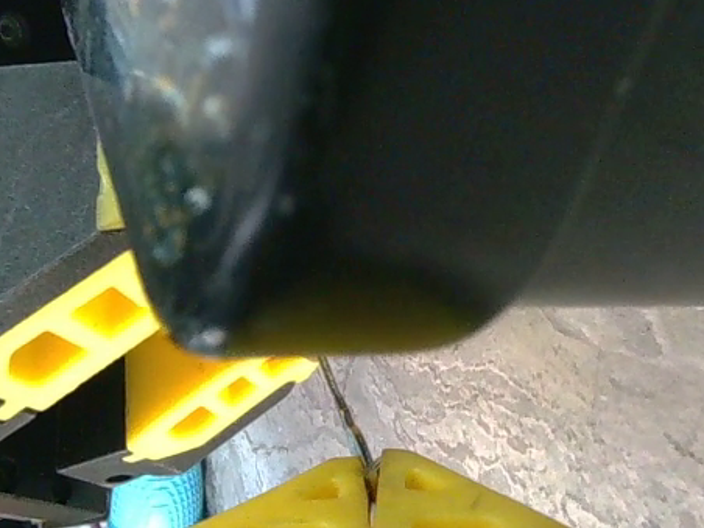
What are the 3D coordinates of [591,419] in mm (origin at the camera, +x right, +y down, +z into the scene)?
(43, 28, 109)

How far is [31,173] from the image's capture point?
9.1cm

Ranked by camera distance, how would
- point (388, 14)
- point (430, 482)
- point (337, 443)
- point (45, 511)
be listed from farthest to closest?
point (337, 443), point (45, 511), point (430, 482), point (388, 14)

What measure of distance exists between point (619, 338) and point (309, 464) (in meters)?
0.134

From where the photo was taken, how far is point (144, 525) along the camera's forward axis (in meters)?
0.281

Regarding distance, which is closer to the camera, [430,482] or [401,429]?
[430,482]

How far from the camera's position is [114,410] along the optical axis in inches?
5.04

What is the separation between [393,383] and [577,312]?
0.215 ft

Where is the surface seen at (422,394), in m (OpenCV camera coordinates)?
(0.018, 0.033, 0.154)

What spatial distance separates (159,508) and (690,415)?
254 millimetres

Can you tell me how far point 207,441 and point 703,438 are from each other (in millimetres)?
99

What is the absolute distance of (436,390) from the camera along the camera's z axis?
0.489 ft

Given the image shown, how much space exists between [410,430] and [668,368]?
7.6 centimetres

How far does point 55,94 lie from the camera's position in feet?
0.326

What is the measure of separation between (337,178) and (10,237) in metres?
0.071

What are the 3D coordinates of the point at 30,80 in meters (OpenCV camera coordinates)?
(-0.054, -0.031, 0.103)

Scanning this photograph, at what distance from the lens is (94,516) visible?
0.141 meters

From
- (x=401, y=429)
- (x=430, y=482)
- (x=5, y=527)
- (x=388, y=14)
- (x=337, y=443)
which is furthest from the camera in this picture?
(x=5, y=527)

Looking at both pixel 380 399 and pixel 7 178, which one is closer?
pixel 7 178

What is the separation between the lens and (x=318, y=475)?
0.274ft

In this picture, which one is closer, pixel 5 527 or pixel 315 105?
pixel 315 105

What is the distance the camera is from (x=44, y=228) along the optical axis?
85mm

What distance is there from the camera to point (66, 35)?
164mm
